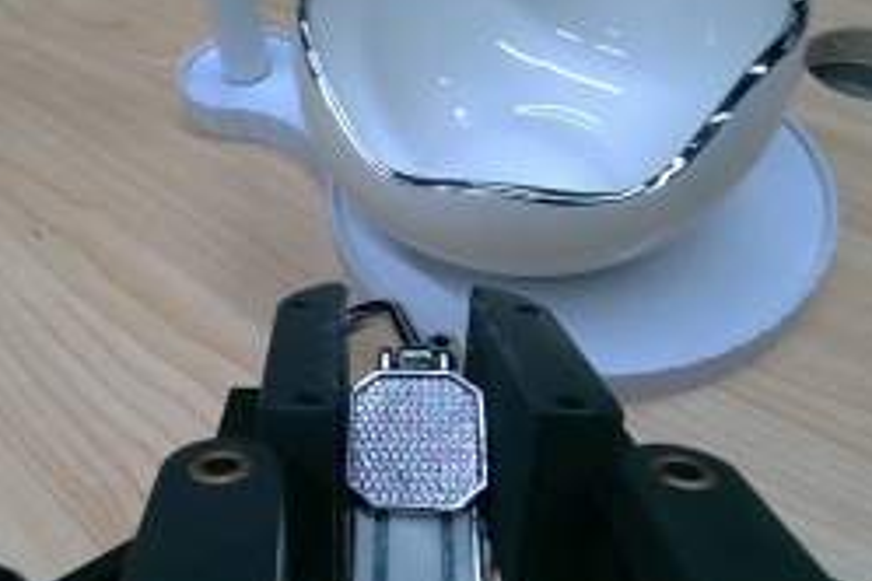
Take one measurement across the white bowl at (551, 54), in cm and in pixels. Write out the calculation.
True size ≈ 12.1 cm
Opposite edges: (302, 91), (793, 91)
Apparent size = 793 - 302 = 491 px
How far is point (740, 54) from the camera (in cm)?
20.9
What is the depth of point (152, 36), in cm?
37.1
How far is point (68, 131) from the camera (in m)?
0.33
